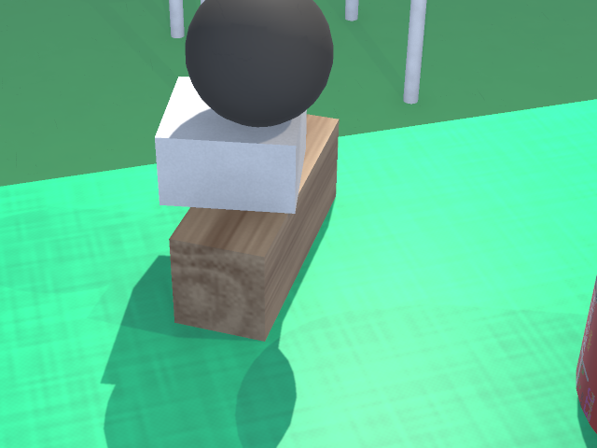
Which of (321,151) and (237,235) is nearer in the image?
(237,235)

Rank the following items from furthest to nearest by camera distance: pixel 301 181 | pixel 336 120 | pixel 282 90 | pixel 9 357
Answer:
pixel 336 120
pixel 301 181
pixel 9 357
pixel 282 90

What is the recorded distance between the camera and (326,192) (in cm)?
37.5

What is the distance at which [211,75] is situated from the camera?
300 millimetres

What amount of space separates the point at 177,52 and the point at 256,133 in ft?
6.34

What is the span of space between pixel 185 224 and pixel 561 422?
0.398 ft

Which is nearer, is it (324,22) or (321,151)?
(324,22)

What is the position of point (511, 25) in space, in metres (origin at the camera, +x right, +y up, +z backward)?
(0.458, 0.426, -2.340)

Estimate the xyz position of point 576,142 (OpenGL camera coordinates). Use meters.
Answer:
(0.109, 0.032, -0.426)

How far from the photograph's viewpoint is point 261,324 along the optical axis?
0.32 metres

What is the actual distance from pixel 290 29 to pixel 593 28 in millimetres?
2166

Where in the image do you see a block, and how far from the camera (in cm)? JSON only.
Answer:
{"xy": [226, 158], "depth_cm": 31.8}

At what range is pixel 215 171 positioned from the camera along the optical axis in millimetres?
321

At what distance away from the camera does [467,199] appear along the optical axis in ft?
1.29

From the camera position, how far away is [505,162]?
0.41 m

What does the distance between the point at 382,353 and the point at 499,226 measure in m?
0.08

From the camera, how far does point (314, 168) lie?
35.2 cm

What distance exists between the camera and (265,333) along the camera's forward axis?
326mm
